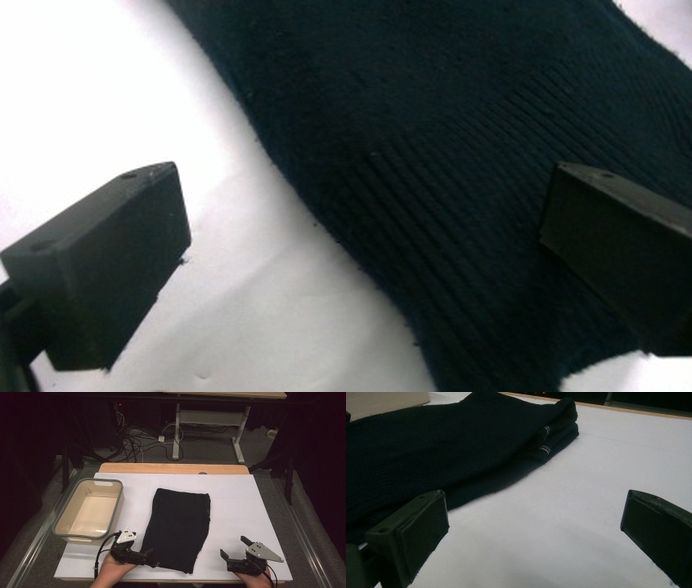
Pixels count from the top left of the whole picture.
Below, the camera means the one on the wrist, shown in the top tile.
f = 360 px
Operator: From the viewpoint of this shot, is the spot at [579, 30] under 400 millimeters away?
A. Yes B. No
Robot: A
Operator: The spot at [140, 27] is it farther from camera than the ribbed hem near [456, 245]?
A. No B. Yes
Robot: B
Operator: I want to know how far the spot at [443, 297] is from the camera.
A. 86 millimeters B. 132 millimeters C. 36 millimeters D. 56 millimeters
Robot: A
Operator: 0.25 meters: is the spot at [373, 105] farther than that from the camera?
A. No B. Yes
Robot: A
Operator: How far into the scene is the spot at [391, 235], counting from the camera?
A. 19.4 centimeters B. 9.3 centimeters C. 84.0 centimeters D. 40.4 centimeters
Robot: B
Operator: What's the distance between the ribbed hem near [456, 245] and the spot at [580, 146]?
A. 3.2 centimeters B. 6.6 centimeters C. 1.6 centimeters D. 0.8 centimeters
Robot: B
